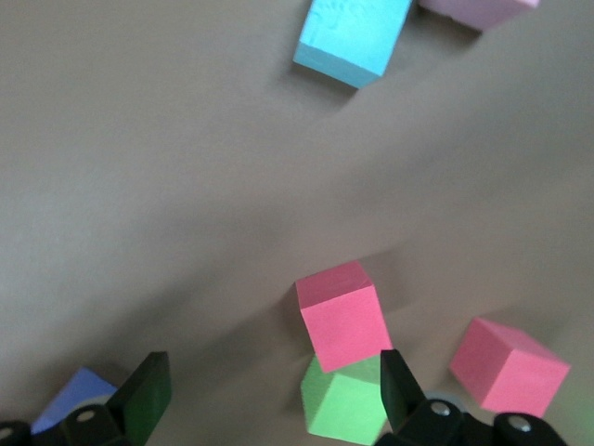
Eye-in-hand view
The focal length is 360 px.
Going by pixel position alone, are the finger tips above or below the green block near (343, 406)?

Above

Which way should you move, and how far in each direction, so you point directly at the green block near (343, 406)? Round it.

Right 2in and down 4in

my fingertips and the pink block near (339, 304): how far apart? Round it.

5in

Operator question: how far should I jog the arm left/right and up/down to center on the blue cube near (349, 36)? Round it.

Right 2in and up 7in

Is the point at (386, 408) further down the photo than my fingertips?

Yes

